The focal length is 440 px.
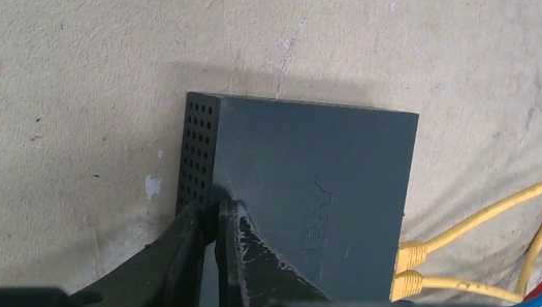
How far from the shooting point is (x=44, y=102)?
0.132m

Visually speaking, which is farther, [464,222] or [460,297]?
[460,297]

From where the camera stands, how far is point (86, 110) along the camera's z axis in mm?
140

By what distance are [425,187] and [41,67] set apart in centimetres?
20.2

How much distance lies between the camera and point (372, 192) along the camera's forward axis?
0.184 meters

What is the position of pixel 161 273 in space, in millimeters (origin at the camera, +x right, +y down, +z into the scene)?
(-21, 23, 86)

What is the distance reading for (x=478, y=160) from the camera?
276 mm

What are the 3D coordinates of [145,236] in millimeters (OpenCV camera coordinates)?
(-46, 30, 161)

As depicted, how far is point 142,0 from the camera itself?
0.143m

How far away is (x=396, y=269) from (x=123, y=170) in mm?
145

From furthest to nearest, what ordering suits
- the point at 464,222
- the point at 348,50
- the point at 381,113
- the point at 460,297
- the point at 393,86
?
the point at 460,297
the point at 464,222
the point at 393,86
the point at 348,50
the point at 381,113

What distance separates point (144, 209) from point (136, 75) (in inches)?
1.88

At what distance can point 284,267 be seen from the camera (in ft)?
0.306

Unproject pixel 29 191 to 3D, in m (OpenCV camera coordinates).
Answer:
(-0.076, 0.012, 0.135)

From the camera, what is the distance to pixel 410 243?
9.72 inches

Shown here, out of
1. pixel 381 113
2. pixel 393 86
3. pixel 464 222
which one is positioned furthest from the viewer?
pixel 464 222

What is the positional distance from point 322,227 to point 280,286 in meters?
0.091

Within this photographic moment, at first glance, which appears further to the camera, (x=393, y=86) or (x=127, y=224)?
(x=393, y=86)

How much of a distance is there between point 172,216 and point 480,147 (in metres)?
0.197

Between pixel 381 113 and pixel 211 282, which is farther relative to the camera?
pixel 381 113

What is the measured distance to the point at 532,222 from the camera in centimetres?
33.1

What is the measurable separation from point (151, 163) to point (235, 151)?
34 millimetres

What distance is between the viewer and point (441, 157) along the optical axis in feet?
0.834
